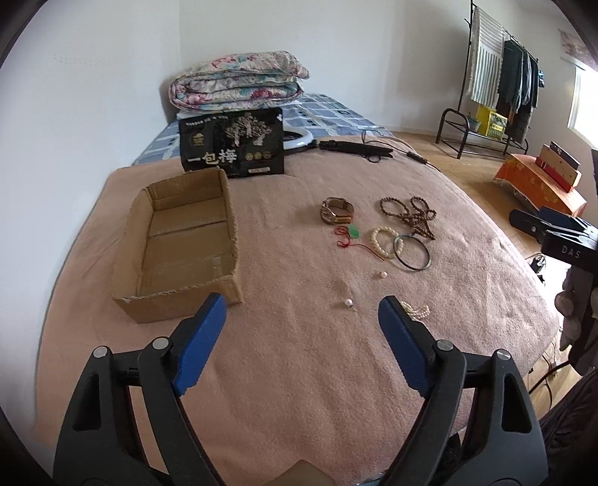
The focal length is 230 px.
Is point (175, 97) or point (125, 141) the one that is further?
point (175, 97)

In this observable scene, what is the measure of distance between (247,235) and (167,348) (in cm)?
29.9

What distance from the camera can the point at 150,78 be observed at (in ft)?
2.303

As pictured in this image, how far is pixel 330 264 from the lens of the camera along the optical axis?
1.049 feet

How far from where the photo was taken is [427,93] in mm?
1609

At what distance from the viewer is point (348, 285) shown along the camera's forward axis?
0.959 feet

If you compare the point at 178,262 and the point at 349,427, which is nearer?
the point at 349,427

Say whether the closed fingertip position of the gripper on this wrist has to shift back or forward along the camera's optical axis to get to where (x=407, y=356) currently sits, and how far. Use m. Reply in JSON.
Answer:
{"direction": "back", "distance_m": 0.057}

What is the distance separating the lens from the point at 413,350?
7.1 cm

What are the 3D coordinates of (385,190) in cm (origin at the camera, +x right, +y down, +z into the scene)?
(18.5, -9.6, 46.5)

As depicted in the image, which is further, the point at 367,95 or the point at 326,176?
the point at 367,95

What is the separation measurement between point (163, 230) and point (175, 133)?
2.420 ft

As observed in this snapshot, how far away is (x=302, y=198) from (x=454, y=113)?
6.931 feet

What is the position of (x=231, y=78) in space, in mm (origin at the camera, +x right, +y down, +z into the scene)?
(-347, -802, 944)

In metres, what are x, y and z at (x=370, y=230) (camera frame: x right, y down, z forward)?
(0.117, -0.009, 0.373)

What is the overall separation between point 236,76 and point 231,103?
152mm

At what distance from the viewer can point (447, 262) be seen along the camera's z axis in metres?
0.325

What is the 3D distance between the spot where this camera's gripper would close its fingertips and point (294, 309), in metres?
0.149

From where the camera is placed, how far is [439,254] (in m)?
0.336

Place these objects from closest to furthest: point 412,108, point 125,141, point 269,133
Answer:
1. point 269,133
2. point 125,141
3. point 412,108

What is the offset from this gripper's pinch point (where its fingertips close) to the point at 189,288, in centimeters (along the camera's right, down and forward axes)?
(-11.1, 1.8, 8.0)

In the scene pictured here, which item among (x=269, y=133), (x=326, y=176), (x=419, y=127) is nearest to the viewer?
(x=269, y=133)

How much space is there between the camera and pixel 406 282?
0.298 m

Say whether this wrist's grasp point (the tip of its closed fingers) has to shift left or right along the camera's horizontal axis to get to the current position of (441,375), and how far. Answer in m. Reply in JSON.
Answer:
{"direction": "right", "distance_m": 0.046}

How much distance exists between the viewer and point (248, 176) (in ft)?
1.637

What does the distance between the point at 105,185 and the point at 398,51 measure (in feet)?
6.958

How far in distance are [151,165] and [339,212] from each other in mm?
554
